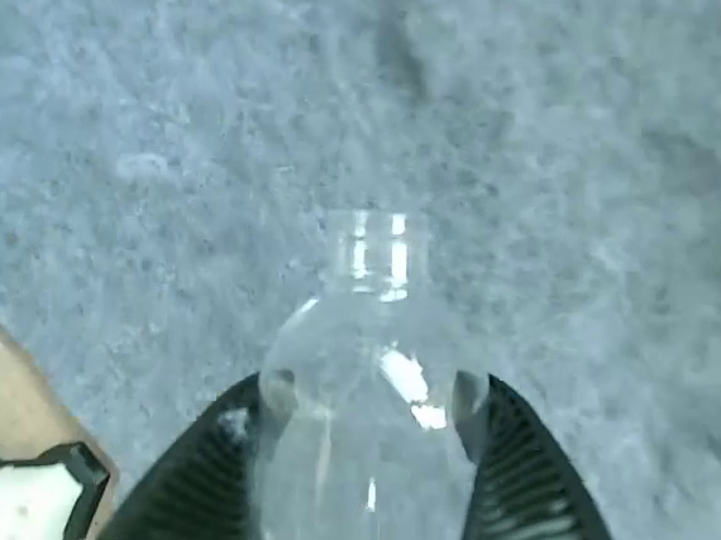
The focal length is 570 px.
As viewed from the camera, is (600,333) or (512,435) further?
(600,333)

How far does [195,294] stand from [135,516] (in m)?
0.082

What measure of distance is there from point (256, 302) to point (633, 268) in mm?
99

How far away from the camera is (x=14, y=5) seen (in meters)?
0.153

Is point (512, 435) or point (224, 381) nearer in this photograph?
point (512, 435)

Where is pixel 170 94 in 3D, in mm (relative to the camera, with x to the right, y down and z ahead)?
(-49, -45, 151)

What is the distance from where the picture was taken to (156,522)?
0.263 ft

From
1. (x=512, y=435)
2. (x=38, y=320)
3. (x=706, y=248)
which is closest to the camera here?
(x=512, y=435)

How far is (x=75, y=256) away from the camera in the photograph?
15.8 cm

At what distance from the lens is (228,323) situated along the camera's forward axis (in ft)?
0.512

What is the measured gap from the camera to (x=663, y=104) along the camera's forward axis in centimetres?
13.8

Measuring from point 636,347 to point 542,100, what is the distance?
0.223 ft

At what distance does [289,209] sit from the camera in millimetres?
151

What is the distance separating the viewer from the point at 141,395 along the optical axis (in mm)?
160

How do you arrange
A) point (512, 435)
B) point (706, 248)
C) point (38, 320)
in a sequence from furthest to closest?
point (38, 320) > point (706, 248) > point (512, 435)

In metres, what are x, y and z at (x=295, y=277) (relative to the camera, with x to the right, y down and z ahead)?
(-0.017, 0.002, 0.153)

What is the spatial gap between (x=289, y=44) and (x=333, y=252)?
0.053 metres

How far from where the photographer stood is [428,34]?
14.2 cm

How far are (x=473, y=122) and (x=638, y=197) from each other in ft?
0.150

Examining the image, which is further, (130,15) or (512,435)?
(130,15)

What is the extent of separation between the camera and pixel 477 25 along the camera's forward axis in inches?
5.54

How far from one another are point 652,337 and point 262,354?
0.337 ft

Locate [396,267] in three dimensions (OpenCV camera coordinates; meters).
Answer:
(0.009, -0.001, 0.143)
